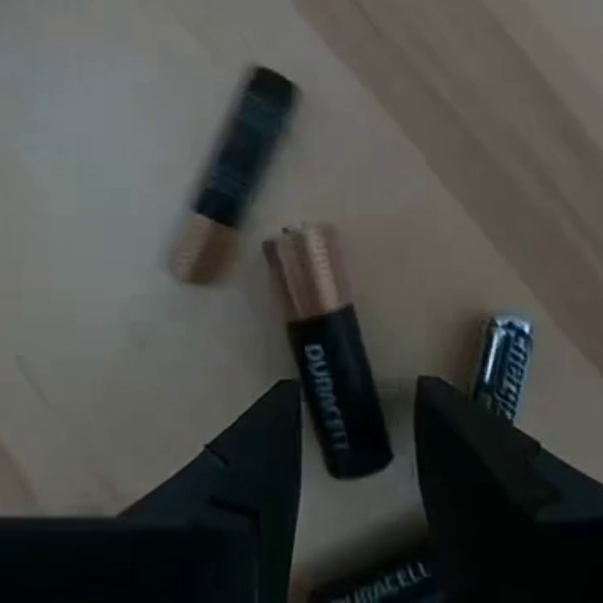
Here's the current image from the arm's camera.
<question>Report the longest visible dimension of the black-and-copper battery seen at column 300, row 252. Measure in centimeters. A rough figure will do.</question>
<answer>Approximately 5 cm.</answer>
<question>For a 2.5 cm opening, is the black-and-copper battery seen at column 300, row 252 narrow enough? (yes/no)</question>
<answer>yes</answer>
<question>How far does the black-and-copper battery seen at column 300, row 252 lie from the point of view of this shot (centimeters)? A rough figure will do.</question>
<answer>Looks like 11 cm.</answer>
